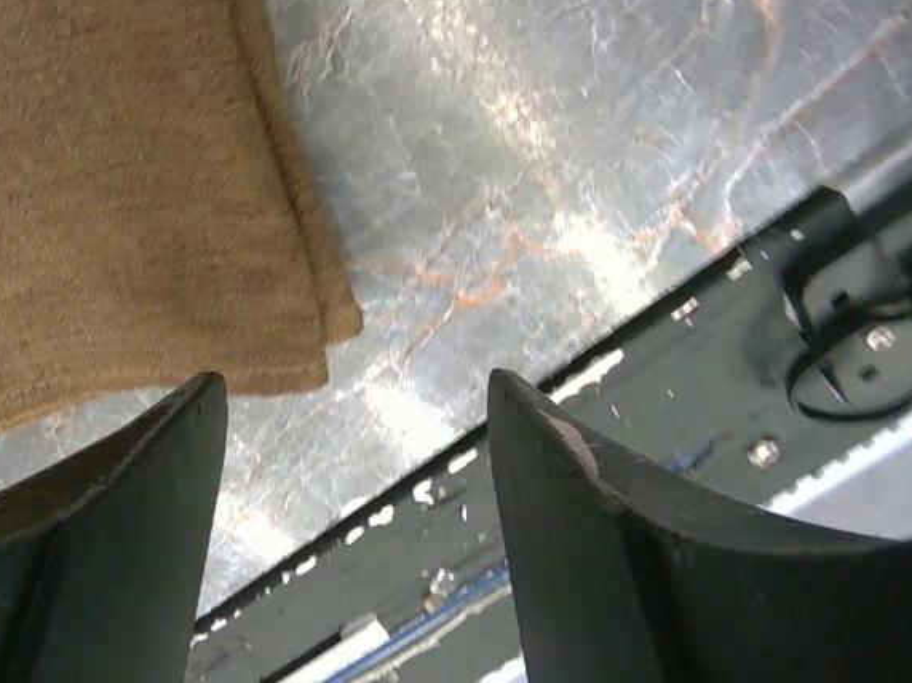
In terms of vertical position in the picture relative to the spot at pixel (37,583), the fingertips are further up.
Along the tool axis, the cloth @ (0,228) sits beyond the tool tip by 32 mm.
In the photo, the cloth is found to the left of the gripper.
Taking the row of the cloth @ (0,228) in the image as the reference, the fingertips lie below it.
